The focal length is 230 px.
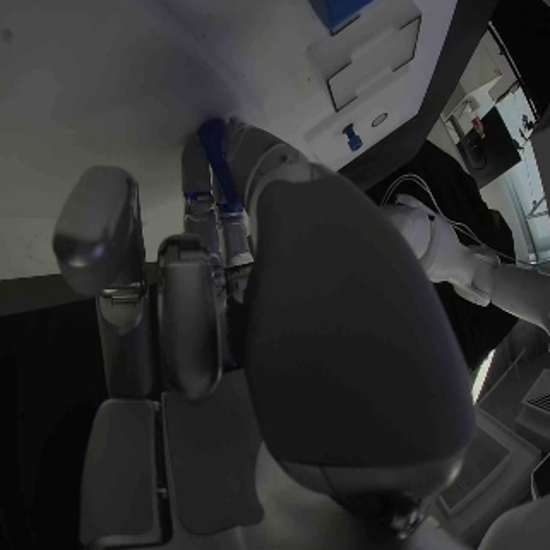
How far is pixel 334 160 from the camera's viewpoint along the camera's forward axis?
0.267 meters

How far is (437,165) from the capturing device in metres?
1.132

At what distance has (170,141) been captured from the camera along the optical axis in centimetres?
10.4

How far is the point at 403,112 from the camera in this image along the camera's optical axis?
23.5cm

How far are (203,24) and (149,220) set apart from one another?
4.91 inches

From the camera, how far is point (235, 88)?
9.7 centimetres

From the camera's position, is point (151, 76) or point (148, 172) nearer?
point (151, 76)

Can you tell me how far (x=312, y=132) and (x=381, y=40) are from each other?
9.7 cm

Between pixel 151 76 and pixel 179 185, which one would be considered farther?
pixel 179 185

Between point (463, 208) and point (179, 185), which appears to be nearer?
point (179, 185)

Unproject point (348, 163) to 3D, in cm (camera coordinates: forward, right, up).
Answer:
(30.8, 10.8, 12.8)

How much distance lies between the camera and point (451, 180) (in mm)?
1115

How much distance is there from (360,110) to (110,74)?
0.194 meters

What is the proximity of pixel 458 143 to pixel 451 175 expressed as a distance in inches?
13.45

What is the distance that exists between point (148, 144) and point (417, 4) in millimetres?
179

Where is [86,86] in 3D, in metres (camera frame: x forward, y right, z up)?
(0.055, -0.070, 0.051)

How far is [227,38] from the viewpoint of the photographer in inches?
2.92

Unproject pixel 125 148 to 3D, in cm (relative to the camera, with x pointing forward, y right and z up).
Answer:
(9.1, -7.3, 4.7)

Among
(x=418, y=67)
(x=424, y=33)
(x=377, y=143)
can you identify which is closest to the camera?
(x=424, y=33)

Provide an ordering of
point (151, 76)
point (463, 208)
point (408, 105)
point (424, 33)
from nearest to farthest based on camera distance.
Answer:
point (151, 76)
point (424, 33)
point (408, 105)
point (463, 208)

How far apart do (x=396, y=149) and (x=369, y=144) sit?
0.175 meters

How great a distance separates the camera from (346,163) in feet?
1.010

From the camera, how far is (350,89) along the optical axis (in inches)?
4.73
